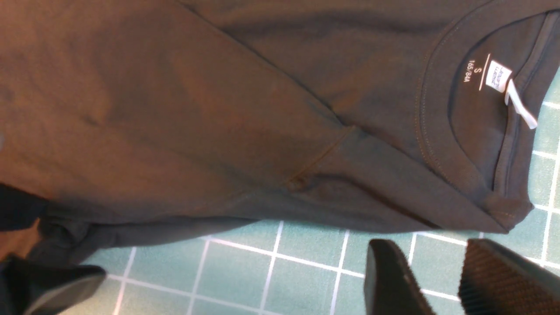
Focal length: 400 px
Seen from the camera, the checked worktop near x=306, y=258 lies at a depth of 28.6 cm.
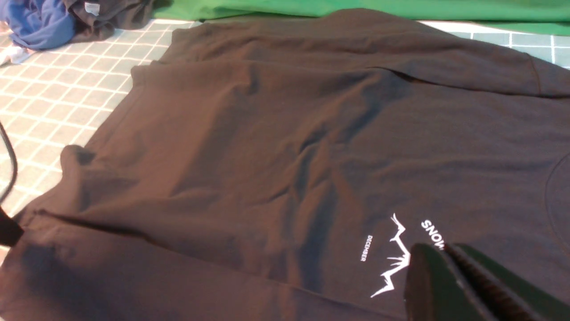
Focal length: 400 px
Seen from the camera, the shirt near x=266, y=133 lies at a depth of 51.8 cm.
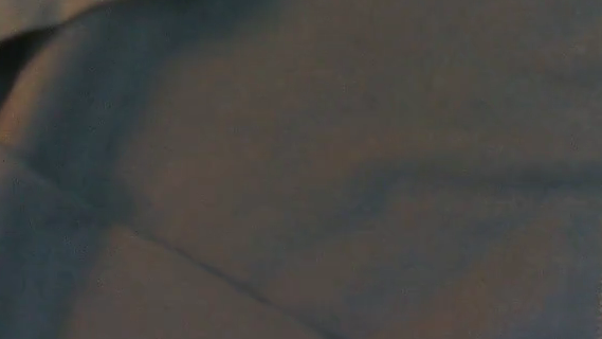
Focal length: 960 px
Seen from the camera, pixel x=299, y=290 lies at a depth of 31.7 cm.
